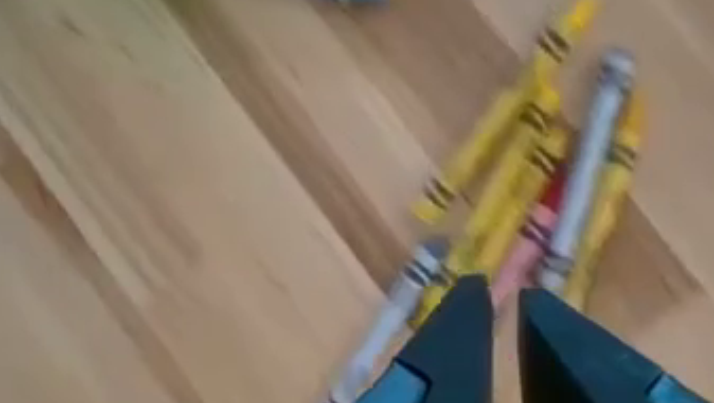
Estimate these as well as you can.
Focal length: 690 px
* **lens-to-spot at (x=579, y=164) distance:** 212 millimeters
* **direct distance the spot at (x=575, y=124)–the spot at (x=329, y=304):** 109 millimeters
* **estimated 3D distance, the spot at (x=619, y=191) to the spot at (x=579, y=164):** 15 millimeters
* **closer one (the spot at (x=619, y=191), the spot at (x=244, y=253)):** the spot at (x=619, y=191)
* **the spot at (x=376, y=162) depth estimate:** 243 millimeters
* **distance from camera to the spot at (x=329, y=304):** 255 millimeters
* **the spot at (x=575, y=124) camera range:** 215 millimeters
